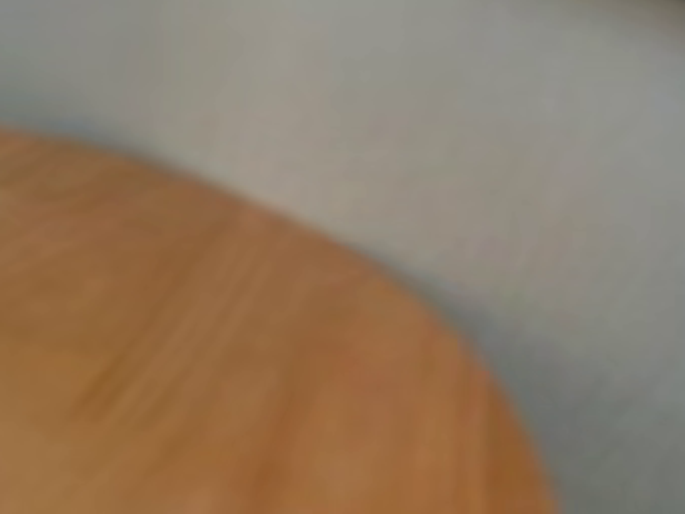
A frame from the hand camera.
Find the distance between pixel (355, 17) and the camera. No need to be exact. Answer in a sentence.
Pixel (355, 17) lies at roughly 55 centimeters from the camera.
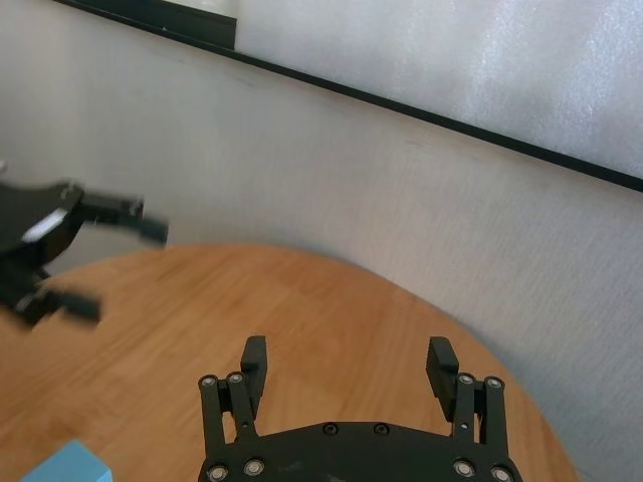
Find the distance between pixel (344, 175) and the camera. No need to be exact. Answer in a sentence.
Pixel (344, 175) lies at roughly 59 centimeters from the camera.
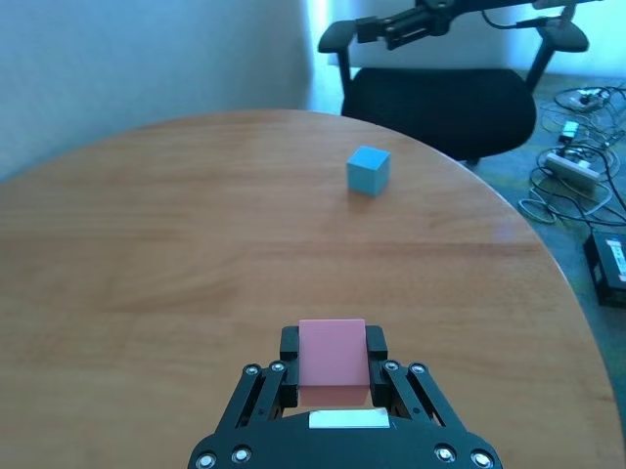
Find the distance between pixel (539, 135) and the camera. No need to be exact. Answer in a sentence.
Pixel (539, 135) lies at roughly 166 centimeters from the camera.
